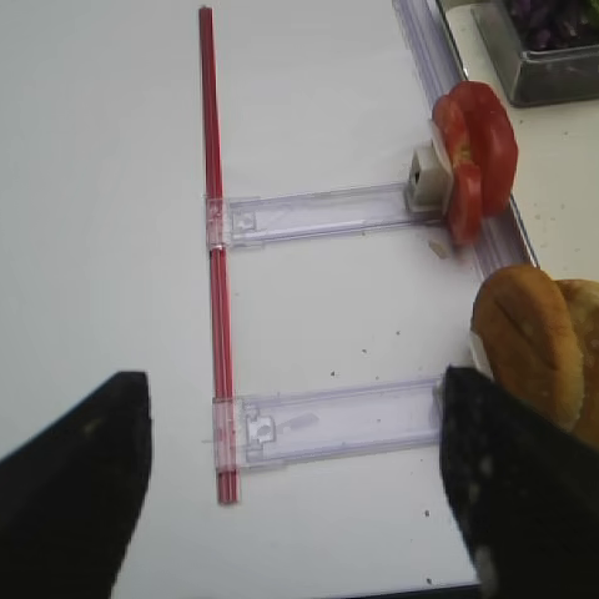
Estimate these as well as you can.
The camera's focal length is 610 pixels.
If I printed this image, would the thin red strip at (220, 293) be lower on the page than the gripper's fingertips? no
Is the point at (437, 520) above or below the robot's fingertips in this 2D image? below
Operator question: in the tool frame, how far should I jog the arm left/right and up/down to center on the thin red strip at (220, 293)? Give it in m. 0.04 left / 0.08 down
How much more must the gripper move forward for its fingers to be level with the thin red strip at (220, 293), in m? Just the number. 0.24
